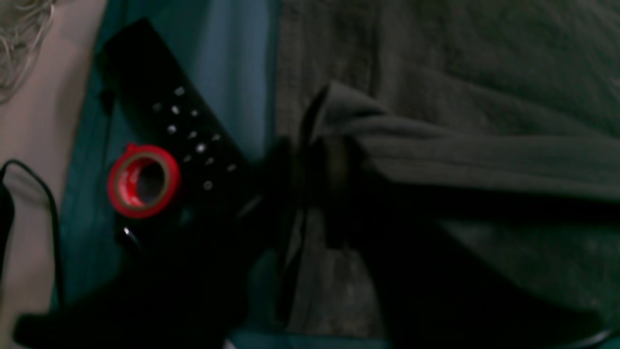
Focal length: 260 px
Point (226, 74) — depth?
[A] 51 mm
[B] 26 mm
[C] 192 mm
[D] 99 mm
[C]
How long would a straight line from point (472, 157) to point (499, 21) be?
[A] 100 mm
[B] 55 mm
[A]
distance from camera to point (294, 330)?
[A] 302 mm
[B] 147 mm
[B]
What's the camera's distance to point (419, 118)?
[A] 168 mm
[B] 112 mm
[A]
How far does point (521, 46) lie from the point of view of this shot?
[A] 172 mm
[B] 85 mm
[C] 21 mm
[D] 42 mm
[A]
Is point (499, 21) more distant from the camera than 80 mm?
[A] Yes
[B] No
[A]
